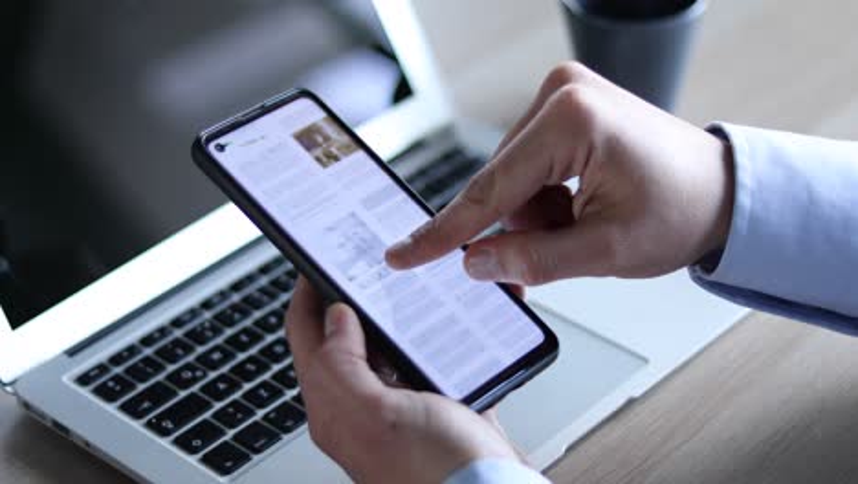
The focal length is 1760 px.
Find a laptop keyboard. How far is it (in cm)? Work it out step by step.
Location: (230, 358)
Endpoints: (145, 428), (479, 160)
Size in pixels = sqrt((479 - 145)^2 + (428 - 160)^2) = 428 px
Physical size ≈ 20.1 cm
Distance = focal length * physical size / size in pixels = 1760 * 20.1 / 428 = 82.7 cm
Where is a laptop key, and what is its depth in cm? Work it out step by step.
Location: (178, 415)
Endpoints: (151, 429), (208, 400)
Size in pixels = sqrt((208 - 151)^2 + (429 - 400)^2) = 64 px
Physical size ≈ 2.9 cm
Distance = focal length * physical size / size in pixels = 1760 * 2.9 / 64 = 79.8 cm
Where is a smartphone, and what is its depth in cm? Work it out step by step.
Location: (354, 241)
Endpoints: (230, 120), (516, 387)
Size in pixels = sqrt((516 - 230)^2 + (387 - 120)^2) = 391 px
Physical size ≈ 17.3 cm
Distance = focal length * physical size / size in pixels = 1760 * 17.3 / 391 = 77.9 cm
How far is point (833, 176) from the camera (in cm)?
79.8
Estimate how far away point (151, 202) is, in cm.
87.3
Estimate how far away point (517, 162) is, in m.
0.747
